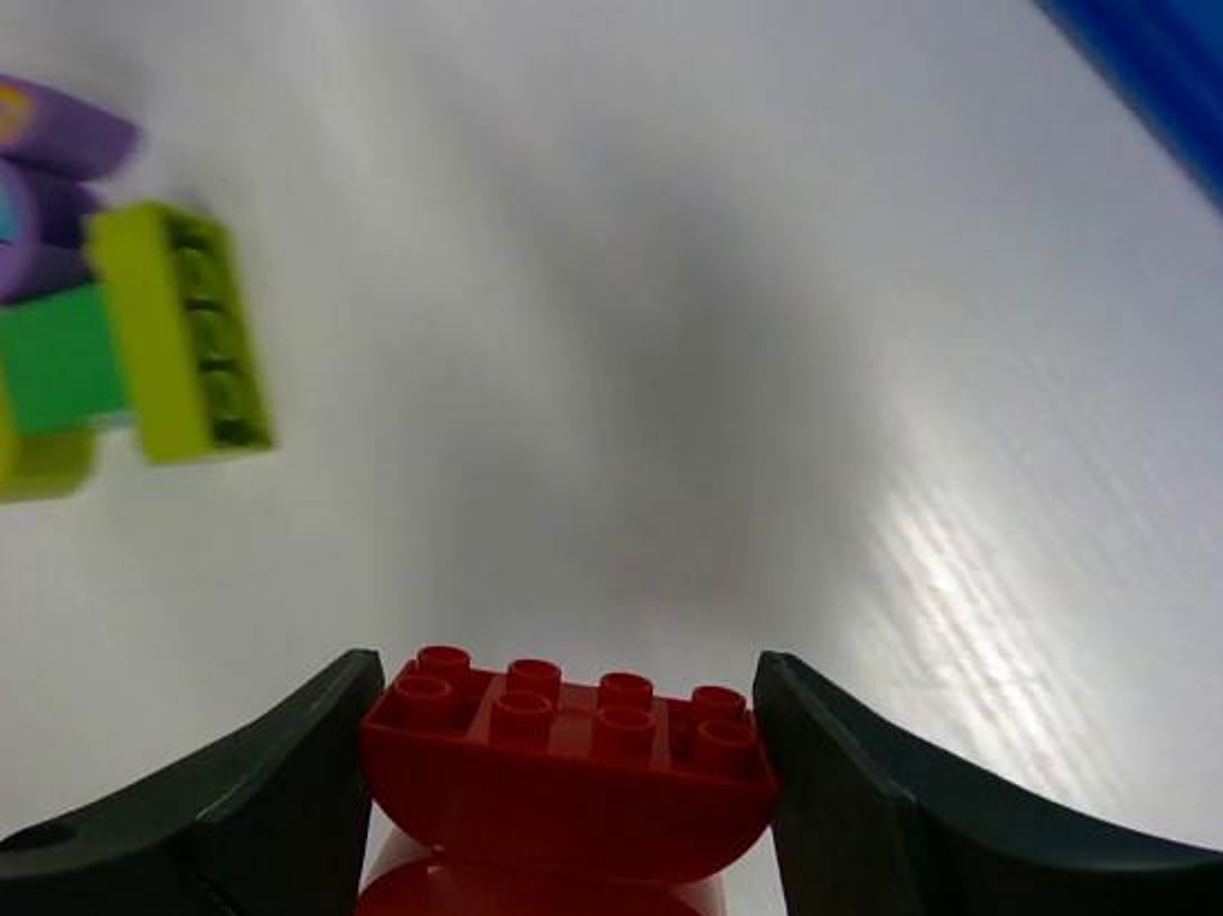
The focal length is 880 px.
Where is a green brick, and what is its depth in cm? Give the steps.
Pixel: (59, 355)
Opposite edges: (45, 300), (74, 426)
Span in the image = √((74 - 45)² + (426 - 300)²) = 129 px
Actual span ≈ 3.3 cm
Distance = focal length × actual span / span in the image = 880 × 3.3 / 129 = 22.5 cm
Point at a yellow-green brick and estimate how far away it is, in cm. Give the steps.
Pixel: (161, 257)
Opposite edges: (148, 204), (205, 458)
Span in the image = √((205 - 148)² + (458 - 204)²) = 260 px
Actual span ≈ 6.4 cm
Distance = focal length × actual span / span in the image = 880 × 6.4 / 260 = 21.7 cm
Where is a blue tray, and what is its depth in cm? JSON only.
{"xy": [1197, 65], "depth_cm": 17.3}
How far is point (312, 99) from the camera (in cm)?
23.2
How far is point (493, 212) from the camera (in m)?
0.226
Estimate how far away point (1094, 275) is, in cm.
19.8
